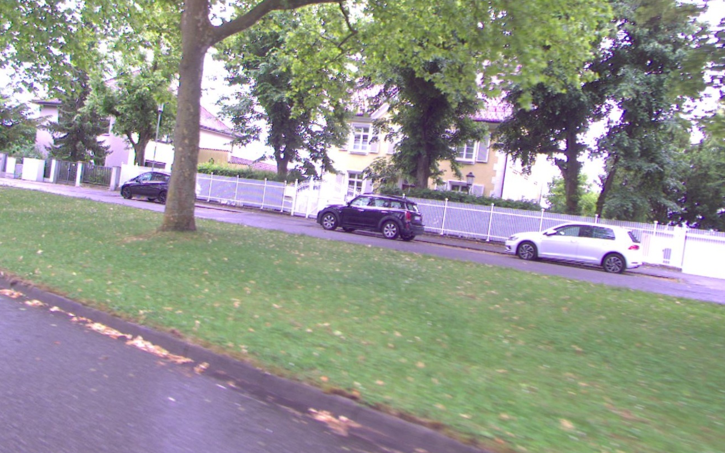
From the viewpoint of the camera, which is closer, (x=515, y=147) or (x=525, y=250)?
(x=525, y=250)

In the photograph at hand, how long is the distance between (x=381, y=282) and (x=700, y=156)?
27.1 meters

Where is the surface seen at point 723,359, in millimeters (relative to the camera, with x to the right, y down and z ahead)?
(4023, 1418, 6108)

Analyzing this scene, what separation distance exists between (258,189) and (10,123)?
28.2 metres

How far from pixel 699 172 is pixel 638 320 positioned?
84.8 feet

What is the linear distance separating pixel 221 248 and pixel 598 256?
11.9 m

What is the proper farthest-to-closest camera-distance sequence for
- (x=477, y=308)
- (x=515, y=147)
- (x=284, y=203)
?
(x=284, y=203)
(x=515, y=147)
(x=477, y=308)

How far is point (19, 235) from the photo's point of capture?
1059 centimetres

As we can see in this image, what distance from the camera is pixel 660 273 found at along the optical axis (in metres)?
18.6

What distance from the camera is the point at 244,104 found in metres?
28.4

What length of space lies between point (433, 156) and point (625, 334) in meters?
20.7

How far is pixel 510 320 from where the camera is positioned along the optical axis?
23.3ft

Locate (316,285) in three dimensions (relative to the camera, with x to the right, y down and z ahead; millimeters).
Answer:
(-695, 853, 8301)

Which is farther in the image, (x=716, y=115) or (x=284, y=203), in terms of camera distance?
(x=284, y=203)

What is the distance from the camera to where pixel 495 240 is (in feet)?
78.5

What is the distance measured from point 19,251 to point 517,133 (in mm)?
22829

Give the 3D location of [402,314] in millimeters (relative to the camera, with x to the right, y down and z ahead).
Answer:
(523, 1105, 7191)

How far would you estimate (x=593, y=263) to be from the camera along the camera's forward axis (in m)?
17.1

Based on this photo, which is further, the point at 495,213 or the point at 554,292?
the point at 495,213

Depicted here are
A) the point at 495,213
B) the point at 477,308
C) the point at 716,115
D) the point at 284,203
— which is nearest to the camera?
the point at 477,308

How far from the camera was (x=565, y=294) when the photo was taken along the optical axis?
9.21 m

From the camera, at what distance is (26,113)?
4583 centimetres

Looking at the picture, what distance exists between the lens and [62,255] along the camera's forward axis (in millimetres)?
8750
